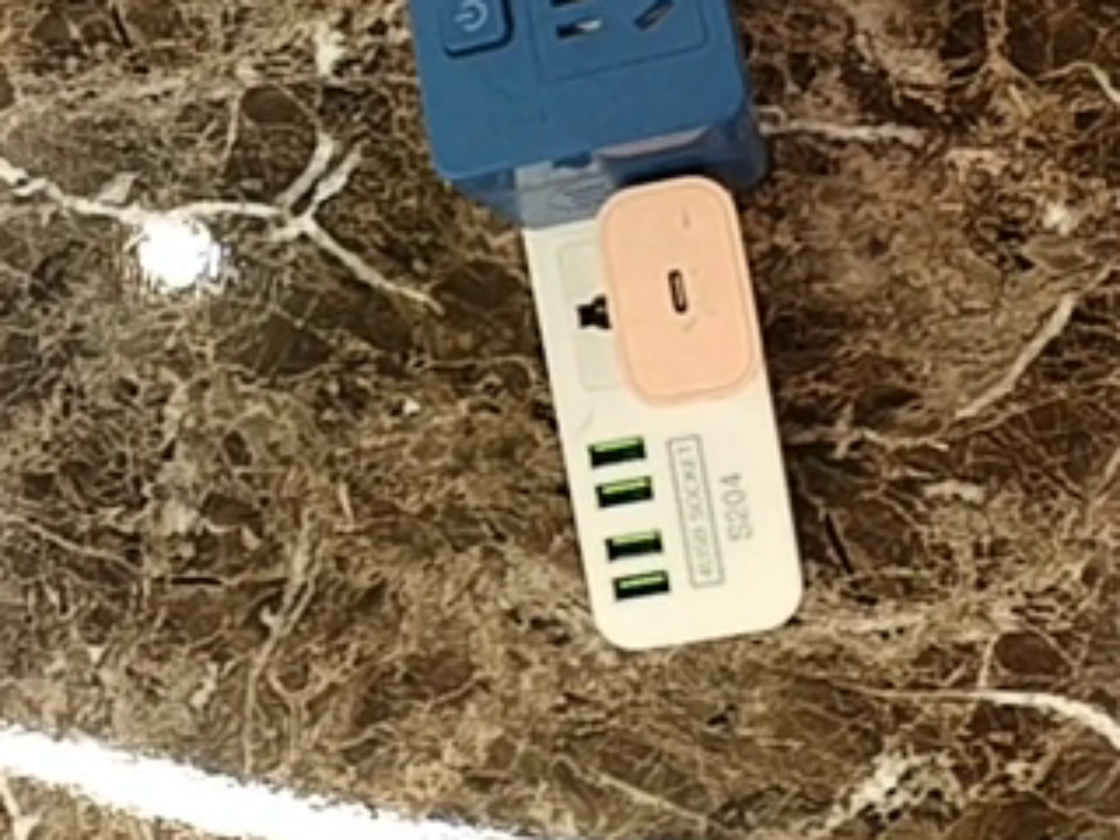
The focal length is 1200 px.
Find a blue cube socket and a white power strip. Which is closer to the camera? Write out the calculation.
Blue cube socket: pixel (572, 5), depth ≈ 21.4 cm
White power strip: pixel (680, 495), depth ≈ 26.6 cm
Depths: 21.4 < 26.6
Closer to the camera: blue cube socket
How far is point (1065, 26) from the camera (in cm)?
27.8
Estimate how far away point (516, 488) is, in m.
0.307
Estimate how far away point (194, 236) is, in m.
0.331
